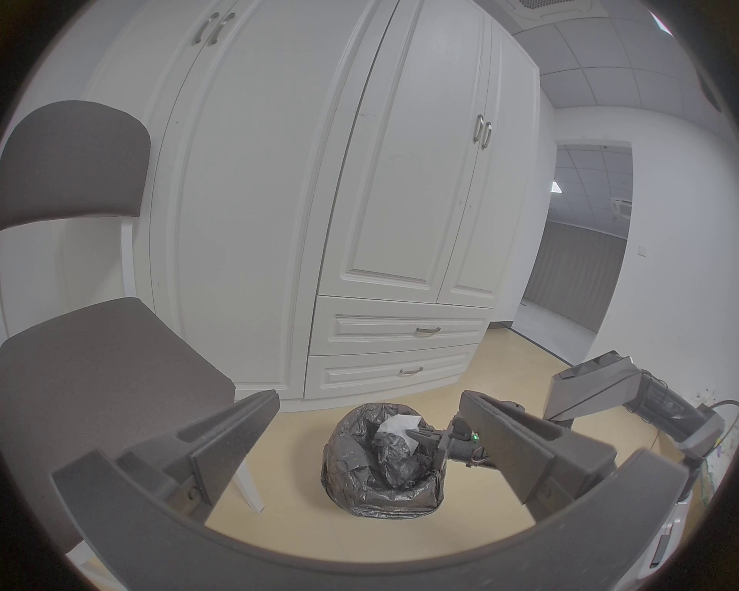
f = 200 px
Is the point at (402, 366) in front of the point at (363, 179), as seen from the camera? Nope
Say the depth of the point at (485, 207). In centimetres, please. Looking through the camera, the point at (485, 207) is about 59.3 cm away.
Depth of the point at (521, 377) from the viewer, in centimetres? The photo places the point at (521, 377) at a depth of 112.4 cm.
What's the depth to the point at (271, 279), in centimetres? The point at (271, 279) appears at a camera distance of 42.0 cm.
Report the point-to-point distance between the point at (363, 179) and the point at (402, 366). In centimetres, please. Taking depth into account, the point at (363, 179) and the point at (402, 366) are 61.7 cm apart.
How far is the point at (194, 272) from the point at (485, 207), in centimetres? The point at (194, 272) and the point at (485, 207) sit about 85.6 cm from each other.
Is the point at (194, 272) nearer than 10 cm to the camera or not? Nope
